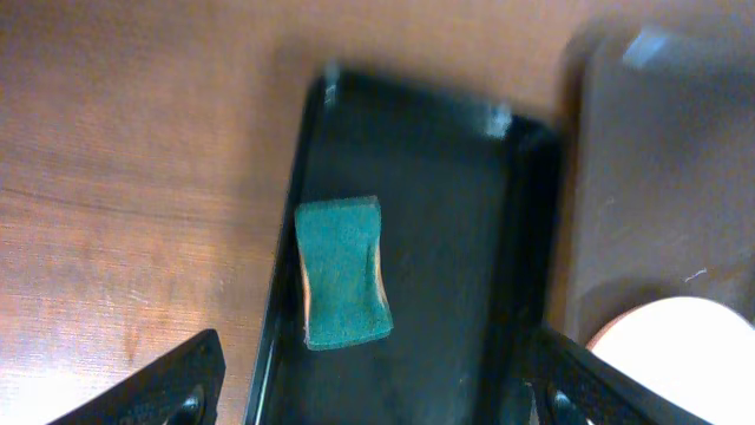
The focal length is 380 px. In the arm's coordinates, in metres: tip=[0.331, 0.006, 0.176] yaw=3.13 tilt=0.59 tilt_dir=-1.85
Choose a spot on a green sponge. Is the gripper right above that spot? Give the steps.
Green sponge: at (342, 272)
Where the gripper would land: (335, 289)
Error right in the picture ≈ 0.005 m
Error up in the picture ≈ 0.011 m
Picture right, in the arm's axes = (cos(yaw), sin(yaw)) = (cos(3.13), sin(3.13)) = (-1.000, 0.012)
Picture up, in the arm's axes = (-sin(yaw), cos(yaw)) = (-0.012, -1.000)
Move = error right × picture right + error up × picture up = 0.005 × (-1.000, 0.012) + 0.011 × (-0.012, -1.000) = (-0.005, -0.011) m
Goal = tip + move = (0.331, 0.006) + (-0.005, -0.011) = (0.326, -0.005) m
Distance to move = √((-0.005)² + (-0.011)²) = 0.012 m
Lined up (within 0.02 m)? 0.012 < 0.02, so yes
